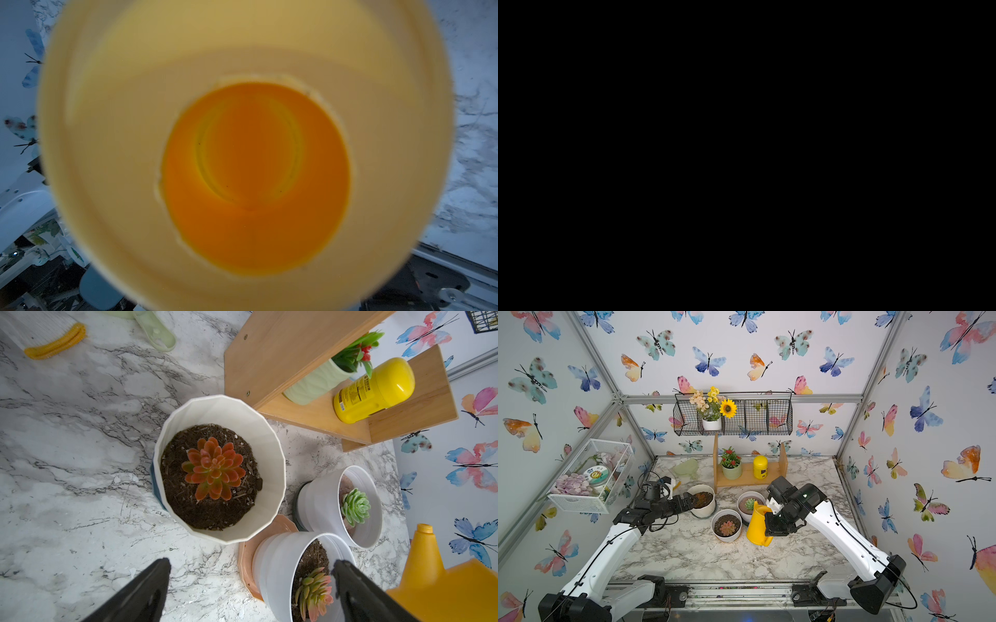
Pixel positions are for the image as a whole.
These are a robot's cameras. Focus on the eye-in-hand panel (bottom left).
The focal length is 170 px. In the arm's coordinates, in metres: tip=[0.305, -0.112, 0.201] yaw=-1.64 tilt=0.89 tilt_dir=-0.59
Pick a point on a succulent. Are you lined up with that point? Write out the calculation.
Succulent: at (214, 472)
Spot straight below the gripper: (182, 539)
Error right in the picture ≈ 0.002 m
Error up in the picture ≈ 0.067 m
Picture right, in the arm's axes = (cos(yaw), sin(yaw)) = (cos(-1.64), sin(-1.64)) = (-0.069, -0.998)
Picture up, in the arm's axes = (-sin(yaw), cos(yaw)) = (0.998, -0.069)
Move = error right × picture right + error up × picture up = 0.002 × (-0.069, -0.998) + 0.067 × (0.998, -0.069) = (0.067, -0.007) m
New position = tip + move = (0.305, -0.112) + (0.067, -0.007) = (0.372, -0.119) m
Length of the move = √(0.067² + (-0.007)²) = 0.067 m
Lined up (within 0.02 m)? 0.067 ≥ 0.02, so no
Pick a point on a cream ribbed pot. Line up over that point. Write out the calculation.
Cream ribbed pot: at (272, 461)
Spot straight below the gripper: (182, 539)
Error right in the picture ≈ 0.079 m
Error up in the picture ≈ 0.092 m
Picture right, in the arm's axes = (cos(yaw), sin(yaw)) = (cos(-1.64), sin(-1.64)) = (-0.069, -0.998)
Picture up, in the arm's axes = (-sin(yaw), cos(yaw)) = (0.998, -0.069)
Move = error right × picture right + error up × picture up = 0.079 × (-0.069, -0.998) + 0.092 × (0.998, -0.069) = (0.086, -0.085) m
New position = tip + move = (0.305, -0.112) + (0.086, -0.085) = (0.391, -0.197) m
Length of the move = √(0.086² + (-0.085)²) = 0.121 m
Lined up before the move (within 0.02 m)? 0.121 ≥ 0.02, so no
